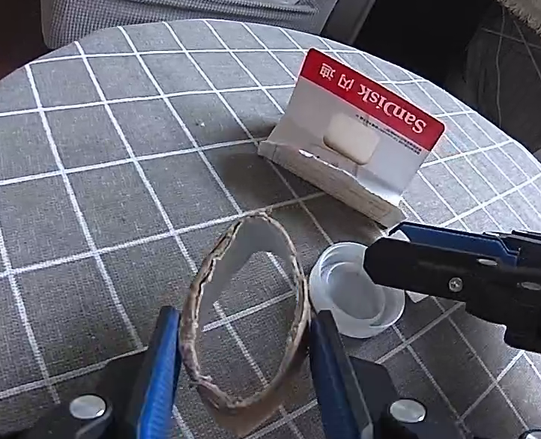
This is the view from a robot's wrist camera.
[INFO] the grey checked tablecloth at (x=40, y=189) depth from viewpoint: 16.3 centimeters
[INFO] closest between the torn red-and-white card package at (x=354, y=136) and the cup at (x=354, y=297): The cup
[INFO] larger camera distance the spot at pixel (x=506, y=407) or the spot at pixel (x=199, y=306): The spot at pixel (x=506, y=407)
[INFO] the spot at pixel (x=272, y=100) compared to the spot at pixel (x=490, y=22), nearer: The spot at pixel (x=272, y=100)
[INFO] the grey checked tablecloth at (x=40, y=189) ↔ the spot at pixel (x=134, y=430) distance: 12.1 centimeters
